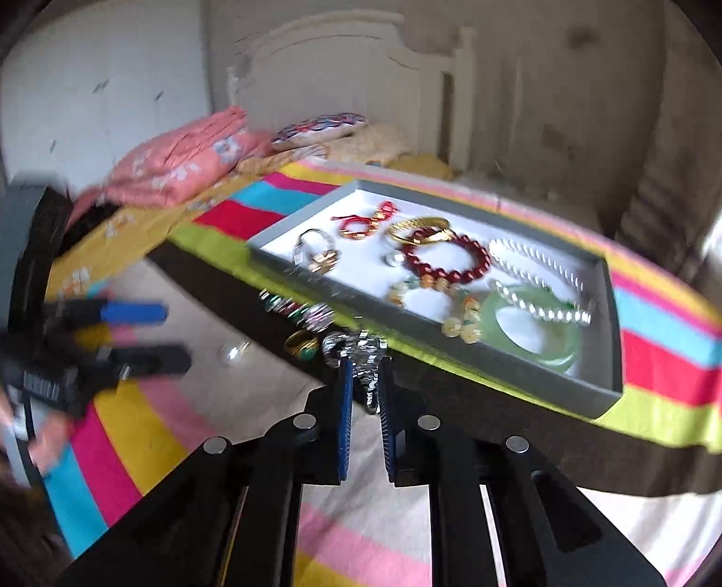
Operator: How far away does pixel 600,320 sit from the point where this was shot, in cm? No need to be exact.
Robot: 16 cm.
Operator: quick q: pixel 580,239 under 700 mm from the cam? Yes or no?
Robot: Yes.
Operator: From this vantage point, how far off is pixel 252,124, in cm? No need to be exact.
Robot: 146 cm.
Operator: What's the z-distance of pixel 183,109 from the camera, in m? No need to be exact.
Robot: 1.49 m.
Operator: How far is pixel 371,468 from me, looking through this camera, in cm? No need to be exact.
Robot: 12 cm.
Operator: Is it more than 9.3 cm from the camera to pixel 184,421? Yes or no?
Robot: Yes.
